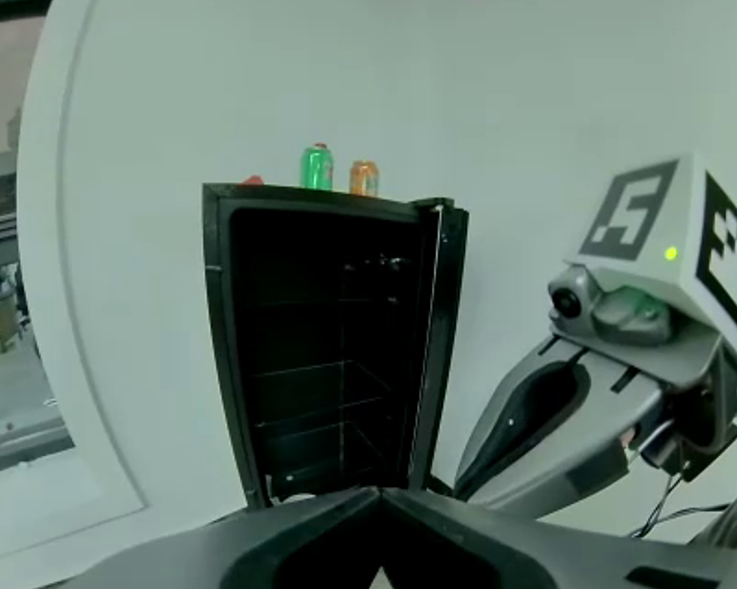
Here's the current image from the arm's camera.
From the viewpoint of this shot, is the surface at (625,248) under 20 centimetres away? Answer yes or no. Yes
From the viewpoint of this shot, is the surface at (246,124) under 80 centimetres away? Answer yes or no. Yes
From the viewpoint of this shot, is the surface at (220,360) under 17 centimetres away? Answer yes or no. No
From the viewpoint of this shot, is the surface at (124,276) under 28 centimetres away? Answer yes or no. No
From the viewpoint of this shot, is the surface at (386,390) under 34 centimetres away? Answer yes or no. No
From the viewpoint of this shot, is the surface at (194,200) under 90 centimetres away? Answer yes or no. Yes
